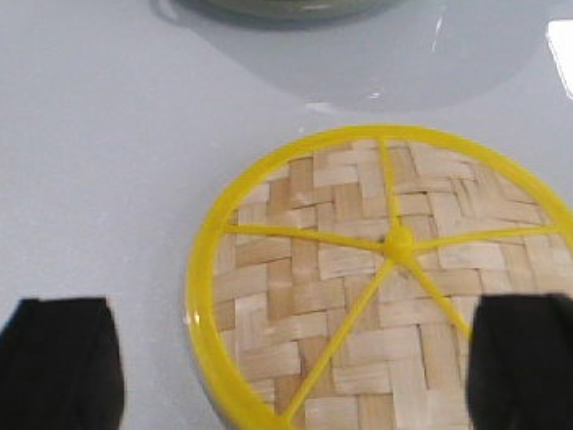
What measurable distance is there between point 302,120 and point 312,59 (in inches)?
2.36

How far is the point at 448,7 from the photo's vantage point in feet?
1.959

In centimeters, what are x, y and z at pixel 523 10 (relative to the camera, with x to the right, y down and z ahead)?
(17.7, -15.3, 59.4)

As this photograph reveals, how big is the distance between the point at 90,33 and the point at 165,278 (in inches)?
8.83

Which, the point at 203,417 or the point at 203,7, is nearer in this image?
the point at 203,417

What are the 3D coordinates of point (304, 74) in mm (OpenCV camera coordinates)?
(13, -97, 552)

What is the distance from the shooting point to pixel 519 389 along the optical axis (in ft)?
0.301

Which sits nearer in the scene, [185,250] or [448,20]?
[185,250]

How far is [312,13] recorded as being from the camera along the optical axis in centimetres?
55.4

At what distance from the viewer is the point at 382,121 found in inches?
20.61

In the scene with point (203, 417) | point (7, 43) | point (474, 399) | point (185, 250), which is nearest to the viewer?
point (474, 399)

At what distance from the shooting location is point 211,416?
0.400m

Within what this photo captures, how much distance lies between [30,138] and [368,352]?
0.264 meters

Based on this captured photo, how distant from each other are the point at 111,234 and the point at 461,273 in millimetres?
198

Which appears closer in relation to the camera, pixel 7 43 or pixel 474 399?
pixel 474 399

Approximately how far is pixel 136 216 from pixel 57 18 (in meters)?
0.202

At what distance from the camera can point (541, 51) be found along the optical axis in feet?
1.861

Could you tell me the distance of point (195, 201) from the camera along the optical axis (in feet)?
1.579

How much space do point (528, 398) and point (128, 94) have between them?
0.478 m

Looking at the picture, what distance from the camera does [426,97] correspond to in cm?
53.8

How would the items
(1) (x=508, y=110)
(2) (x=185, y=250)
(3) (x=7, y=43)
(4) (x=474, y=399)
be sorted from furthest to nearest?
(3) (x=7, y=43), (1) (x=508, y=110), (2) (x=185, y=250), (4) (x=474, y=399)

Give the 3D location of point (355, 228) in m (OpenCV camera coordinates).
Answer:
(0.036, 0.007, 0.425)

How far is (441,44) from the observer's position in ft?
1.872
